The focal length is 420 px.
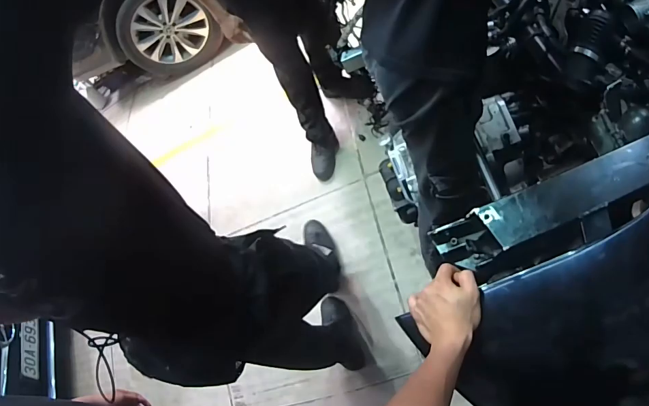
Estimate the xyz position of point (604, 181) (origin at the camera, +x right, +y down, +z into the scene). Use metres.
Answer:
(0.430, -0.027, 0.541)

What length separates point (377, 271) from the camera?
1533mm

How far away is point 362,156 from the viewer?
178.4 cm

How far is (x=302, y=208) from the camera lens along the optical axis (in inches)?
71.85

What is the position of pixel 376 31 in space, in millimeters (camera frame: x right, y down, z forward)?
(89, -318, 728)

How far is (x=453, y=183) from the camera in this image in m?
0.860

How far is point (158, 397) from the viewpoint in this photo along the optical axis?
5.831 ft

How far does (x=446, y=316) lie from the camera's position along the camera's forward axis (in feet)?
1.726

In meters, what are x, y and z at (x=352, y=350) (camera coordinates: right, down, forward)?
(0.078, 0.504, 1.370)

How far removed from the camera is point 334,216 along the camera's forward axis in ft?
5.795

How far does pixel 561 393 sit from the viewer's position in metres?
0.536

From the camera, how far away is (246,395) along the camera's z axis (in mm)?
1566
